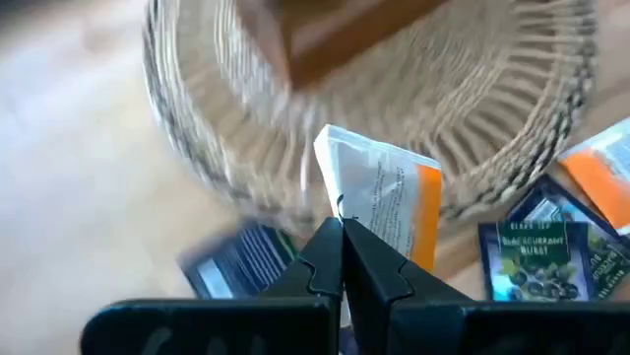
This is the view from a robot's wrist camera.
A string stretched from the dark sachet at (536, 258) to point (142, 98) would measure 32.1 cm.
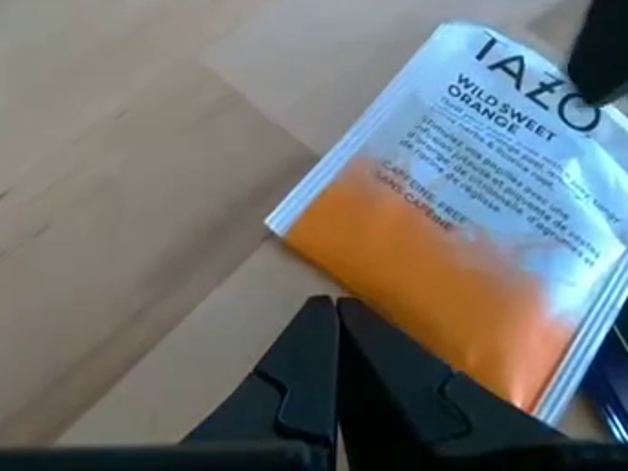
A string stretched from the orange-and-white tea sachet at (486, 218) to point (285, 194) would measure 3.9 cm.
